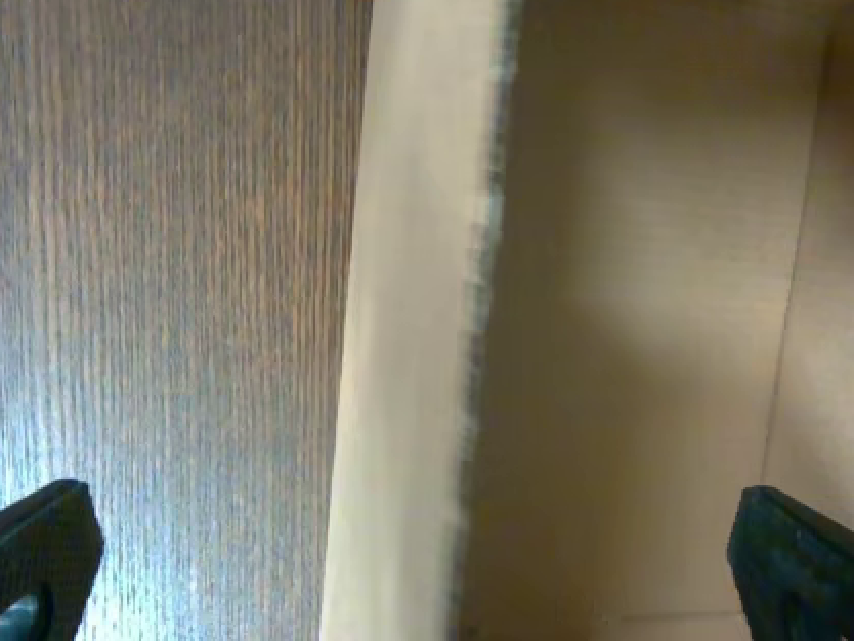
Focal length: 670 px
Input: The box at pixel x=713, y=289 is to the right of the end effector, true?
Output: yes
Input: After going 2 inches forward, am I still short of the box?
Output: yes
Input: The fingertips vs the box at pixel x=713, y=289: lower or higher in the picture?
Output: lower
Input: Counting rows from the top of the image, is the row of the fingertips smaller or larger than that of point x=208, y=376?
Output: larger
